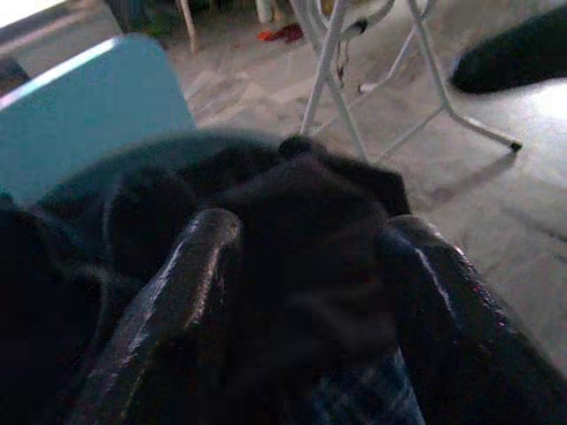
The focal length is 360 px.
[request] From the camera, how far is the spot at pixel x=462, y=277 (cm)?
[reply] 6.7 centimeters
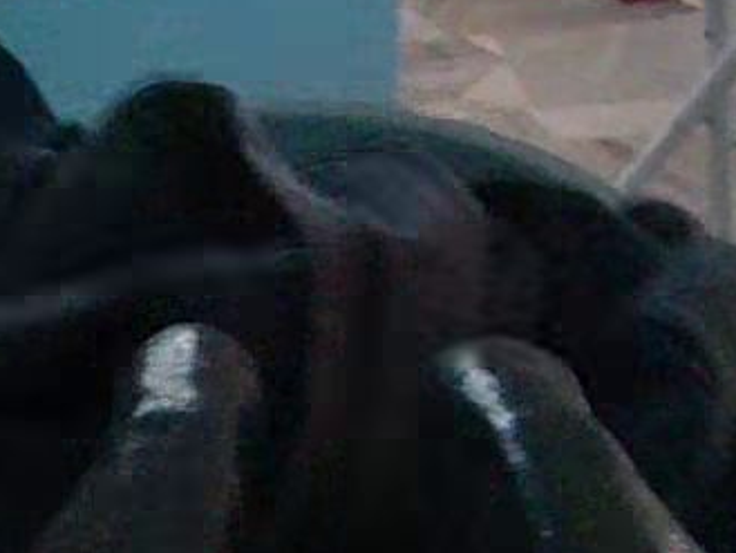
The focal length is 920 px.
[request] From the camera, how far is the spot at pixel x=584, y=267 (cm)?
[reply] 26.6 centimeters
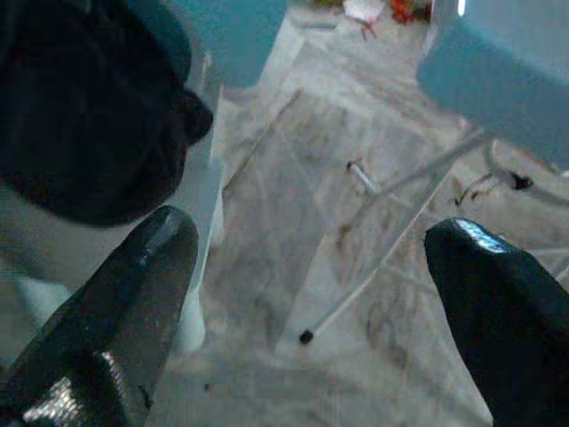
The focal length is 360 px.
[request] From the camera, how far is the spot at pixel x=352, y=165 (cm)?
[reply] 112.5 centimeters
